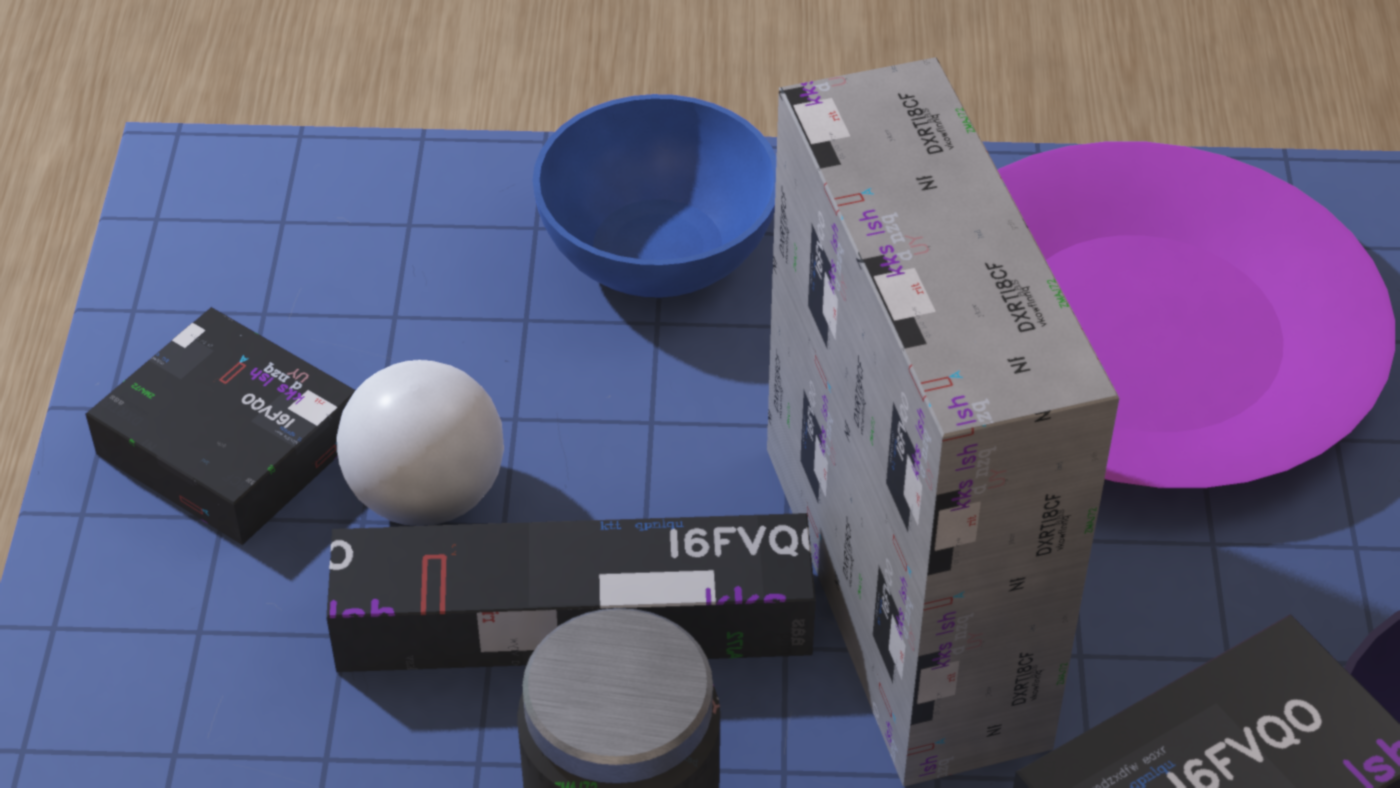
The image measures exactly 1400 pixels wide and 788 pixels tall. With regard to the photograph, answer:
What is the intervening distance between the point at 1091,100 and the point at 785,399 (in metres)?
1.479

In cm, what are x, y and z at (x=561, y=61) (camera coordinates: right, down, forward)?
(-13.5, -32.3, 244.9)

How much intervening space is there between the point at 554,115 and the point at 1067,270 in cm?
132.7

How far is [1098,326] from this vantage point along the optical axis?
109.9 centimetres

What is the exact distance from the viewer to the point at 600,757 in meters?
0.835

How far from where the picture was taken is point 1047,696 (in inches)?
36.50

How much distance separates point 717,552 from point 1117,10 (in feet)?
5.387

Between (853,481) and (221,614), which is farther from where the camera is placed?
(221,614)

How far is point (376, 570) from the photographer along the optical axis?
967 mm

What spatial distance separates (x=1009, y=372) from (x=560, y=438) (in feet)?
0.968

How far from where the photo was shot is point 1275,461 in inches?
40.46

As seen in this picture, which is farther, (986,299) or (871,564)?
(871,564)

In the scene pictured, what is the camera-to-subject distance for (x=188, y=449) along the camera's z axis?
1.020 metres

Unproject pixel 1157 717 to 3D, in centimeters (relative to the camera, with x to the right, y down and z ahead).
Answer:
(13.9, 9.8, 76.5)

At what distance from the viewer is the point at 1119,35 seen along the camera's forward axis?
8.123 ft

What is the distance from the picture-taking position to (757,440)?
1.060 m
